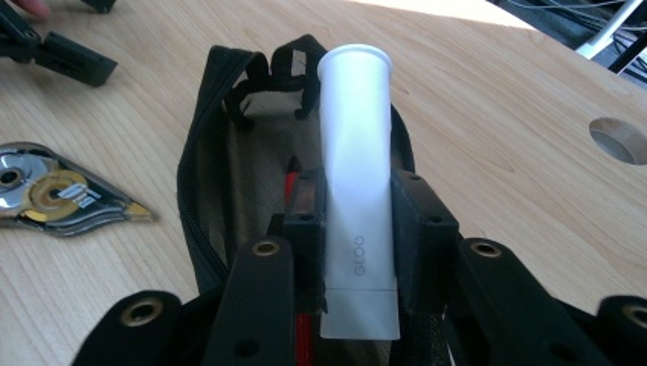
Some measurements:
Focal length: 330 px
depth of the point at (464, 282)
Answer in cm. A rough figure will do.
Approximately 7 cm
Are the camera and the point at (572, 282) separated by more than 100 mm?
Yes
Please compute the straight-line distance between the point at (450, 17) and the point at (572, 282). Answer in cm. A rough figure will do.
Approximately 27 cm
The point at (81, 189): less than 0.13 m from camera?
No
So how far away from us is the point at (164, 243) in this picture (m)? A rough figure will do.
Approximately 0.18 m
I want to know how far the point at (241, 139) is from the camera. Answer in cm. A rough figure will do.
Approximately 22 cm
